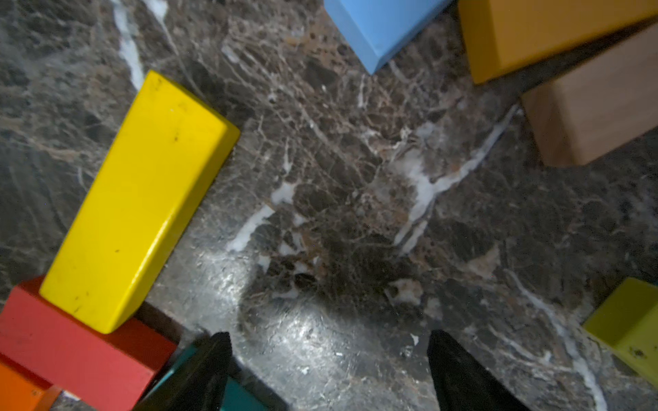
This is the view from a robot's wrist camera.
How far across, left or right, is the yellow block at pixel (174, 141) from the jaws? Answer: left by 0.051 metres
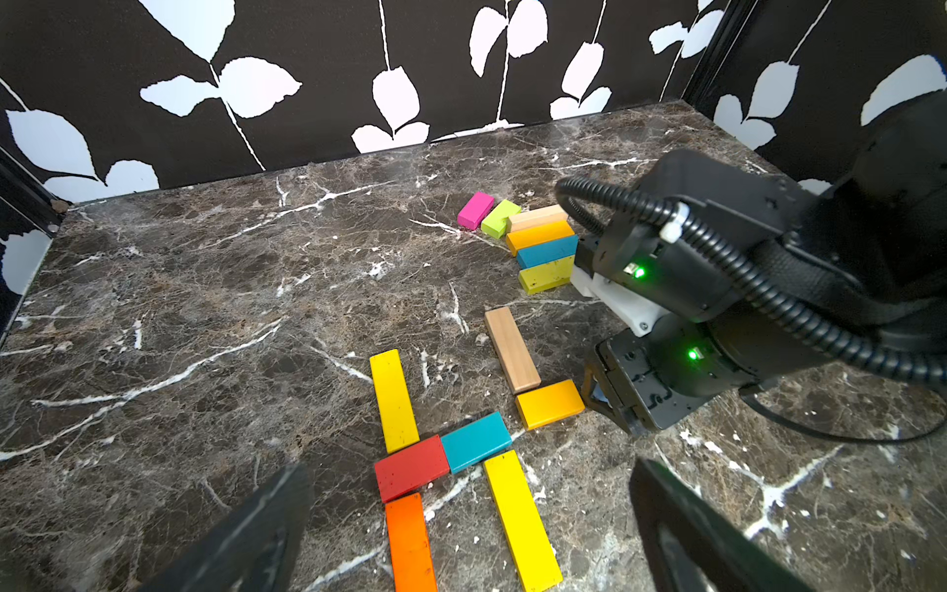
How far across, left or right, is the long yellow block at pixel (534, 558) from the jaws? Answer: right by 0.053 metres
